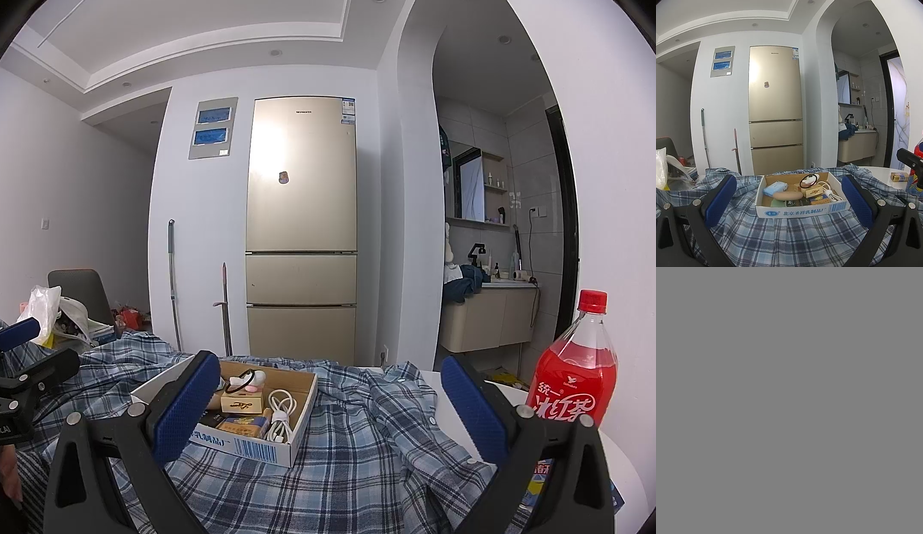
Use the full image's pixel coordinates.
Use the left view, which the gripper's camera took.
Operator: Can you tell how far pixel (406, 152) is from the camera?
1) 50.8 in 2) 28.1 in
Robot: 1
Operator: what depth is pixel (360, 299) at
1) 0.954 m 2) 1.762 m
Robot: 2
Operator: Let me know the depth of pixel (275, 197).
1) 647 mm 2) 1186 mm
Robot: 2
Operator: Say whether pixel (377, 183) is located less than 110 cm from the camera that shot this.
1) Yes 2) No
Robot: 2
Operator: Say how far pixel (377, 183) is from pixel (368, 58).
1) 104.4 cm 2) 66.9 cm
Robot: 1
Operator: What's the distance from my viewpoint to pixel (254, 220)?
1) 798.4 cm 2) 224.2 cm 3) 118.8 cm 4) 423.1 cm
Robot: 3
